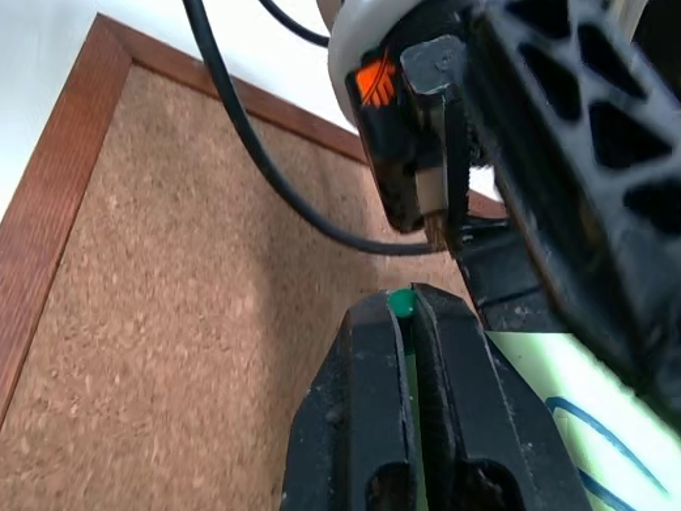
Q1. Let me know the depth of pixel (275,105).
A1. 0.237 meters

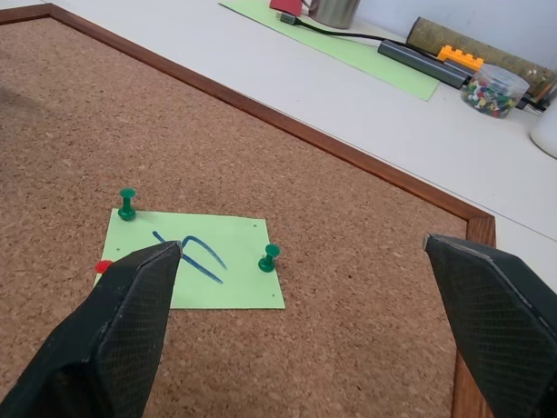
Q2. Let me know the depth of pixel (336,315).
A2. 0.157 meters

